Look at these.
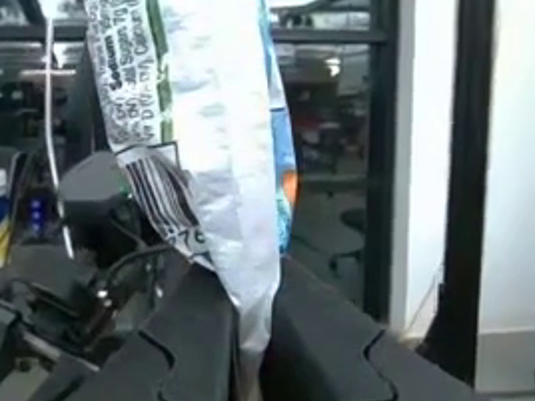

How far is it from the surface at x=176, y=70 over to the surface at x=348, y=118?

4.03 m

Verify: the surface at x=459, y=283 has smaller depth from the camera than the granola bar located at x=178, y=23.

No

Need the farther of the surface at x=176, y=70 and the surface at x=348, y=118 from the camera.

The surface at x=348, y=118

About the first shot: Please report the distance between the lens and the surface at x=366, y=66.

4.03 m

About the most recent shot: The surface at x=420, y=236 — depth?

3.59 m

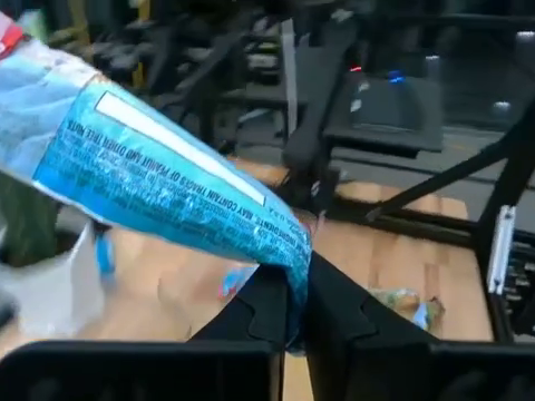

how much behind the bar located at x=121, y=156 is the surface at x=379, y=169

2.48 m

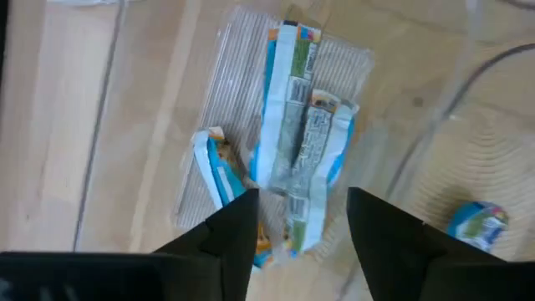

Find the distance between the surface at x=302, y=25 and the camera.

0.21 m

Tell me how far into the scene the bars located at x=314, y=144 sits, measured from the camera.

0.20 m

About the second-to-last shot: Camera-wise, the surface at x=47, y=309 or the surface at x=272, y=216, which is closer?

The surface at x=272, y=216

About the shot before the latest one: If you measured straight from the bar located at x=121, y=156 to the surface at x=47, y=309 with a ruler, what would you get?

0.52 m

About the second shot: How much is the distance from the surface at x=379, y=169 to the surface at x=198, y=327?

2.22 m

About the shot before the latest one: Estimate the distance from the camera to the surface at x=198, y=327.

0.56 m

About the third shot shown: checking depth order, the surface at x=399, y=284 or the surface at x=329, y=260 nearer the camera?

The surface at x=399, y=284

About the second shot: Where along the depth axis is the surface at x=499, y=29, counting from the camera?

3.15 m

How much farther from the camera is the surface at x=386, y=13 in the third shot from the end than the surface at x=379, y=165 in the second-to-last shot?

1.22 m

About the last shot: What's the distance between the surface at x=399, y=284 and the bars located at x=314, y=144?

0.14 m

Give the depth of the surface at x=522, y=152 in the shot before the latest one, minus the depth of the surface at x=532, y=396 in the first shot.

-2.53 m

